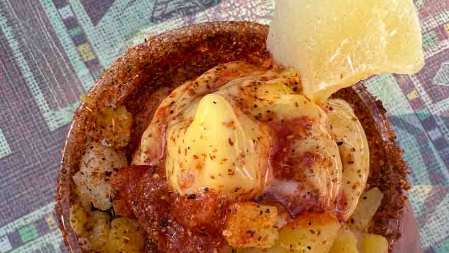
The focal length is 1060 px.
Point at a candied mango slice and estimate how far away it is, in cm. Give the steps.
Position in the image: (343, 25)
Edges: (271, 19), (419, 35)
Apparent size = sqrt((419 - 271)**2 + (35 - 19)**2) = 149 px
True size ~ 3.8 cm
Depth = focal length * true size / apparent size = 1060 * 3.8 / 149 = 27.0 cm
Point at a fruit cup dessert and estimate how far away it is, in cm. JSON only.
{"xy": [243, 171], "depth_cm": 26.1}
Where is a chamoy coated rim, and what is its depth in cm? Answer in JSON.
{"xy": [141, 100], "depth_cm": 30.3}
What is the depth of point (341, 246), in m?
0.28
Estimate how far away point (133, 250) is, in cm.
29.0
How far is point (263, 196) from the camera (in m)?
0.27
